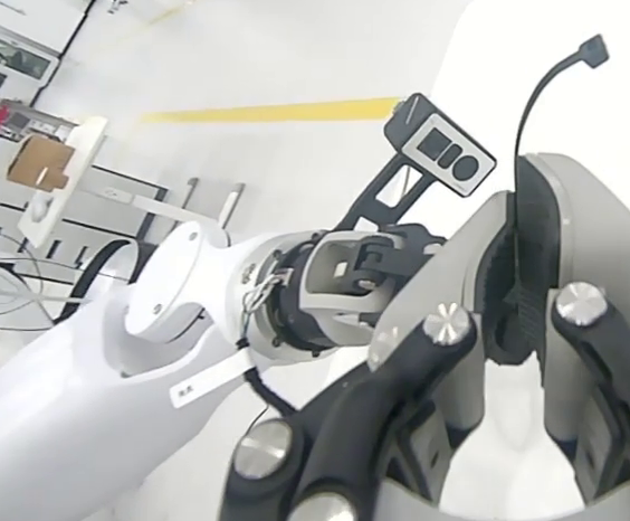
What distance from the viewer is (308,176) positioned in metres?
2.443

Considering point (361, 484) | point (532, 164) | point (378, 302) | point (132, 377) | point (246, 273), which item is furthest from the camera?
point (132, 377)

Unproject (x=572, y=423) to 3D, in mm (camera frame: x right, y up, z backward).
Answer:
(45, -31, -86)

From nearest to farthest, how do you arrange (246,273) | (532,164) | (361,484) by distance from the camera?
(361,484) → (532,164) → (246,273)

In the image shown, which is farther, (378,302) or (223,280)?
(223,280)

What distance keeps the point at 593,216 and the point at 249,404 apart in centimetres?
227.4

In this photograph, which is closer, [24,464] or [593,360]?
[593,360]

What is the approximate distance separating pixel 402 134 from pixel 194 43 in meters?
5.087

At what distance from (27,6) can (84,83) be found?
0.848 meters

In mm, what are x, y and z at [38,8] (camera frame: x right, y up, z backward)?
(-2672, 2696, -6352)

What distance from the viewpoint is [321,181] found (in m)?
2.328

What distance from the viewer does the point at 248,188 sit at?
2.952 meters

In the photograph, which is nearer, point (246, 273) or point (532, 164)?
point (532, 164)

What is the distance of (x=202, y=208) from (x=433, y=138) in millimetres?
3158

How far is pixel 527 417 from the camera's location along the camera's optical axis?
369 millimetres

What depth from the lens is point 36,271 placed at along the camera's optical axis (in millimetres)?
3412

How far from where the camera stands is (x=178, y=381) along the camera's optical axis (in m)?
0.342

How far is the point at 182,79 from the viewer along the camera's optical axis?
15.598 feet

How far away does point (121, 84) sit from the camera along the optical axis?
6.275 m

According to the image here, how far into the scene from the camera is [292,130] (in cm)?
276.4

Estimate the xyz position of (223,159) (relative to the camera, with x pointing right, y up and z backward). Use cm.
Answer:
(-49.8, 63.2, -338.7)

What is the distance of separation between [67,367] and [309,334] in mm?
142

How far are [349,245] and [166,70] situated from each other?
542.8cm
